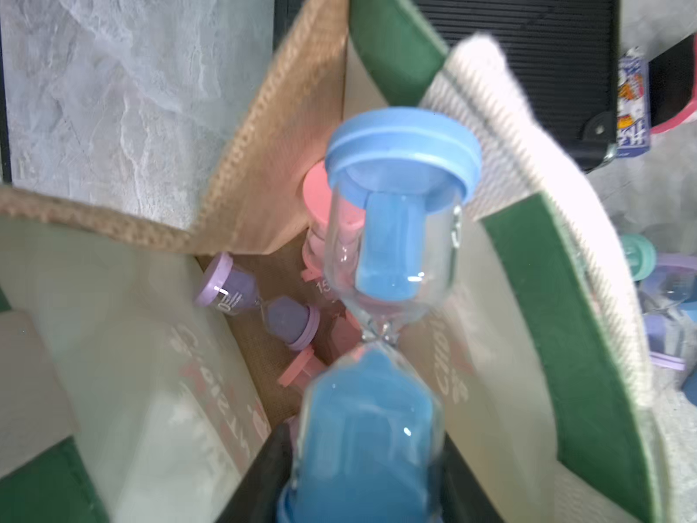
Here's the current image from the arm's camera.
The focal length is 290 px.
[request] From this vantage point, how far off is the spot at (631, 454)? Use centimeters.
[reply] 7.6 centimeters
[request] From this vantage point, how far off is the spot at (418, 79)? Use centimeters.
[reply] 8.2 centimeters
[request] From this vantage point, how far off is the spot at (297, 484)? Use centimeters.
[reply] 7.1 centimeters
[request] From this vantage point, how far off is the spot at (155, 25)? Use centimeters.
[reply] 30.7 centimeters
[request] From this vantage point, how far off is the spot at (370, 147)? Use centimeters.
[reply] 7.5 centimeters
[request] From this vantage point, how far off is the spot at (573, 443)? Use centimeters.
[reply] 9.5 centimeters
